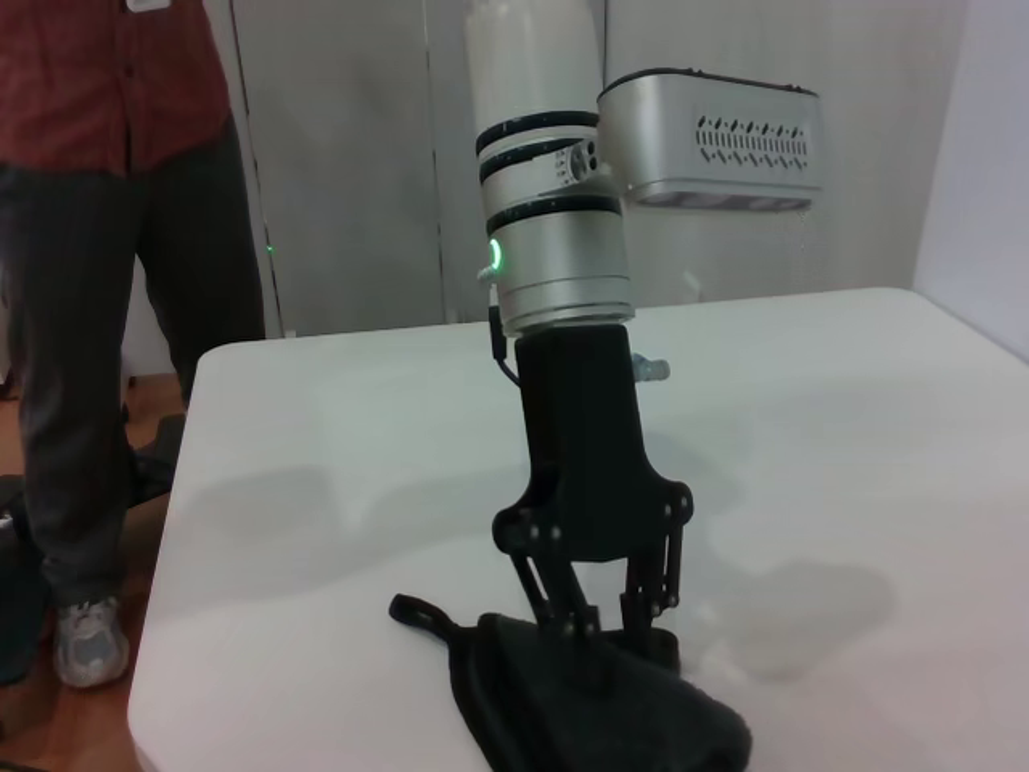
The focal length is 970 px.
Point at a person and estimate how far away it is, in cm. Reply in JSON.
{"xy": [111, 243], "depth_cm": 113.0}
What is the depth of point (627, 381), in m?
0.367
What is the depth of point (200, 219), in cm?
123.0
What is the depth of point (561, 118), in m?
0.352
